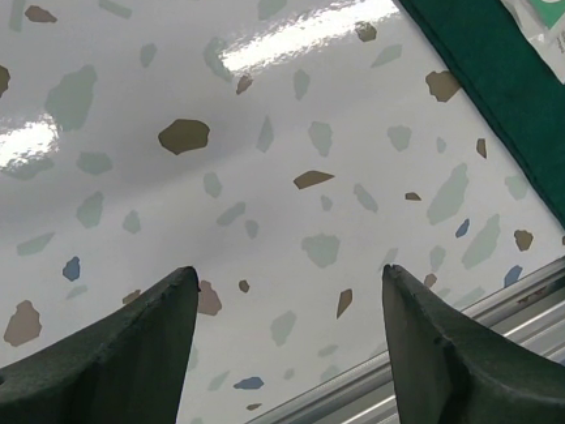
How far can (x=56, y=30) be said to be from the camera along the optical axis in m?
0.168

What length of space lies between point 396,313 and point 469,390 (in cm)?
5.4

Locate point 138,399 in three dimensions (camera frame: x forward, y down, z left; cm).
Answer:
(10.0, 3.5, 2.7)

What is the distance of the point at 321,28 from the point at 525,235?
178 millimetres

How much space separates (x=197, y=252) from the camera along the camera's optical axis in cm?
22.4

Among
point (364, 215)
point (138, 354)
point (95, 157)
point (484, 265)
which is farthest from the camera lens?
point (484, 265)

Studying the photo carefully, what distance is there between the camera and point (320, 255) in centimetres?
24.6

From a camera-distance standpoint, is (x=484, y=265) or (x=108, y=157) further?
(x=484, y=265)

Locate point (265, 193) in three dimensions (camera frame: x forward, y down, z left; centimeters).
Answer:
(22.1, -0.8, 0.7)

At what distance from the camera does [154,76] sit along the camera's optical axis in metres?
0.184

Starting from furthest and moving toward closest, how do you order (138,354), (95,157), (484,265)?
(484,265) → (95,157) → (138,354)

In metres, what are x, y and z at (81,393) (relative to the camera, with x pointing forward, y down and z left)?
(0.075, 0.026, 0.028)

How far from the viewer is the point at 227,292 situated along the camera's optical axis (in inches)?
9.45

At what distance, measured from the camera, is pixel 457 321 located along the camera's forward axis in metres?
0.100

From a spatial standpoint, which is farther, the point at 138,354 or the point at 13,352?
the point at 13,352

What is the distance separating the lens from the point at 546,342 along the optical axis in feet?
1.124

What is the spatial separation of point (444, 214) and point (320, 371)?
110mm

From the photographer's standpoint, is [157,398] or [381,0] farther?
[381,0]

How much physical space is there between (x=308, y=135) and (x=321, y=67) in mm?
29

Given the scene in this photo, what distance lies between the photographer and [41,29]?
6.54 inches

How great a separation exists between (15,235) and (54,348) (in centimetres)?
12.0

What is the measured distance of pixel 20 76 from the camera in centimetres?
17.1

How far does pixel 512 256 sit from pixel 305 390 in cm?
14.2
